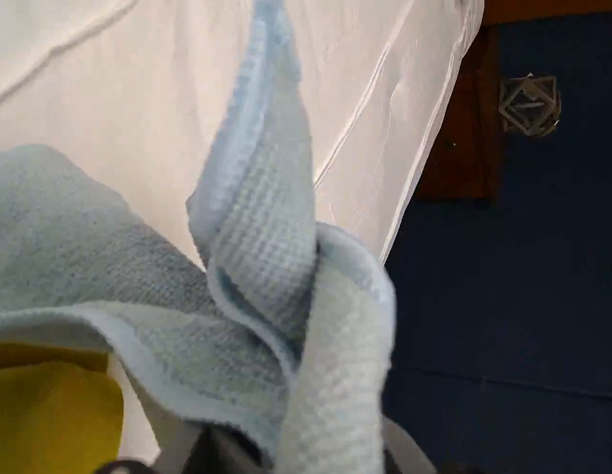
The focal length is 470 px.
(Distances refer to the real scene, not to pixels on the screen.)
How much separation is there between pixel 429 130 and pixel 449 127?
2.576 ft

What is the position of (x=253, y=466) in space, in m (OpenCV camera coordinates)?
(-0.010, 0.045, 0.086)

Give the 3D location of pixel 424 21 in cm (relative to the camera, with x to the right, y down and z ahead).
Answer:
(20.1, -36.4, 77.0)

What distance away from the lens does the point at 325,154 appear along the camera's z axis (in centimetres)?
46.1

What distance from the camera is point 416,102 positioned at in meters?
0.753

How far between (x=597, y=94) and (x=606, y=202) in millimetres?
410

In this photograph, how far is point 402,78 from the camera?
0.677 m

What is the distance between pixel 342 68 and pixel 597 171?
144.2 centimetres

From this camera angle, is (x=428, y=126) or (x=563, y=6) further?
(x=563, y=6)

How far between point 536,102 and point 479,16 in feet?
1.665

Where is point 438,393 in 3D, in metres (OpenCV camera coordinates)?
(0.357, 0.416, 1.203)

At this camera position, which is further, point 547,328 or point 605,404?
point 547,328

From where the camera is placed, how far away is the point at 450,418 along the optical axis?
3.755ft

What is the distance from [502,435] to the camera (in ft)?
3.493

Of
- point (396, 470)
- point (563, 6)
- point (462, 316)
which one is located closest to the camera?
point (396, 470)

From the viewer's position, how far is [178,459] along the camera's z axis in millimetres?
83

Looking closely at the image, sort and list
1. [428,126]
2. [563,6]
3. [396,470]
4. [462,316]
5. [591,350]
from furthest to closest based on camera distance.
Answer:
1. [563,6]
2. [462,316]
3. [591,350]
4. [428,126]
5. [396,470]

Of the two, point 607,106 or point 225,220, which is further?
point 607,106

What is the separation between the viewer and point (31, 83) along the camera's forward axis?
0.628 feet

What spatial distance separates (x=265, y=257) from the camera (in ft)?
0.309

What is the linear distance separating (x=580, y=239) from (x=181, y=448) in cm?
158.6

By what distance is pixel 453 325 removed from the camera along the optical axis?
4.412 ft

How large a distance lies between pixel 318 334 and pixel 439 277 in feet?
4.854
